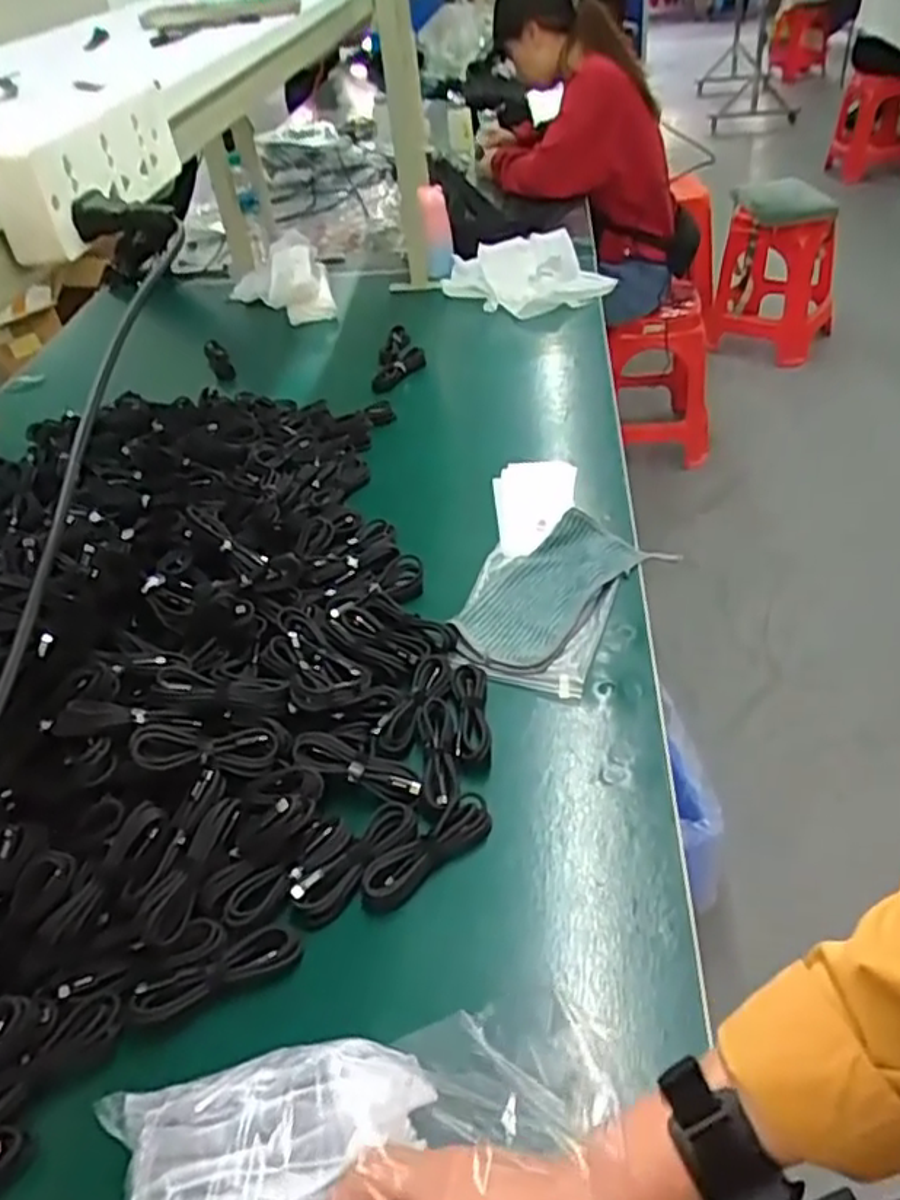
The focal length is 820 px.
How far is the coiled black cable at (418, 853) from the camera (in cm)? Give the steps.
Opposite edges: (362, 903), (486, 805)
Actual size ≈ 12.4 cm
Size in pixels = √((486 - 362)² + (903 - 805)²) = 158 px
Distance from the camera = focal length × actual size / size in pixels = 820 × 12.4 / 158 = 64.4 cm
